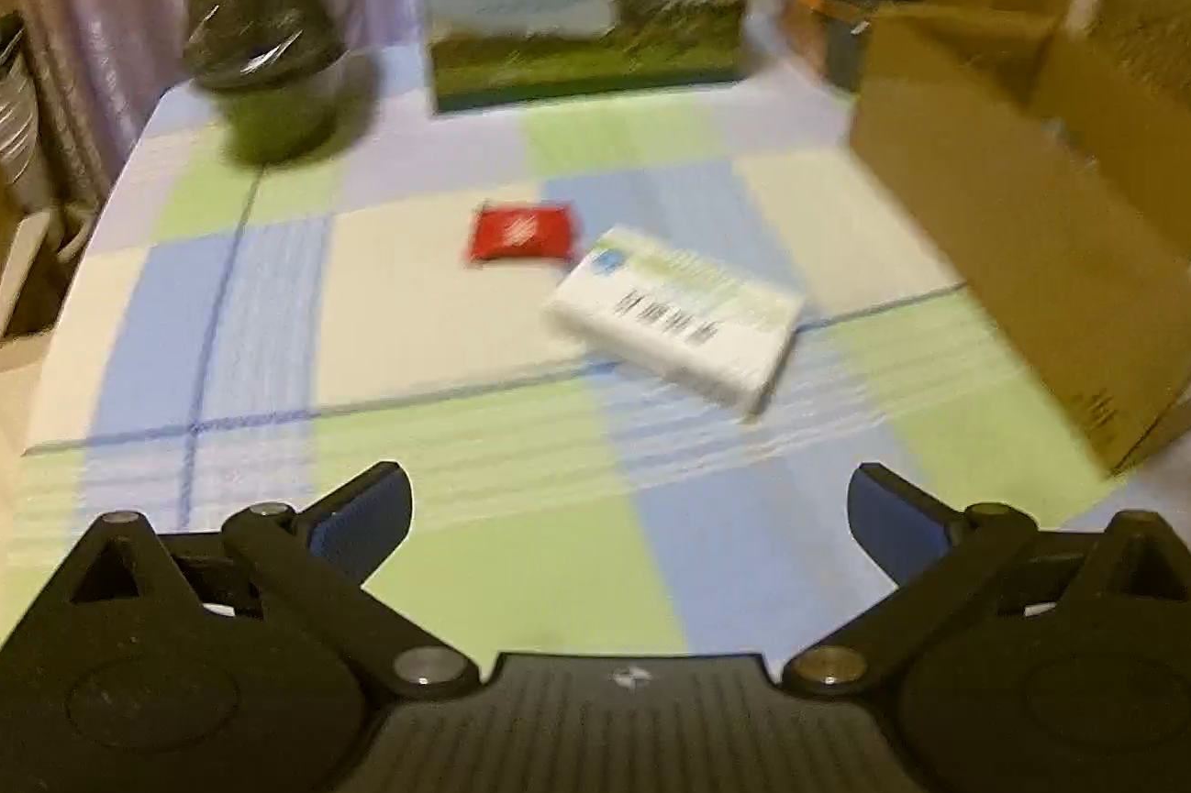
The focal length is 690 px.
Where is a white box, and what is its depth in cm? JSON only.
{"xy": [677, 317], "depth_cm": 36.4}
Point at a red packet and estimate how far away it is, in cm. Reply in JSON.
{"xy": [521, 232], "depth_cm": 41.3}
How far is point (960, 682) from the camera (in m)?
0.055
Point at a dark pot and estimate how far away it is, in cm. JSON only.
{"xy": [264, 42], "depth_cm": 39.2}
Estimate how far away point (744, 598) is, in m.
0.276
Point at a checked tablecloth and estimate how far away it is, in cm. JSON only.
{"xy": [425, 308], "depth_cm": 38.6}
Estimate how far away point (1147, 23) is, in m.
0.686
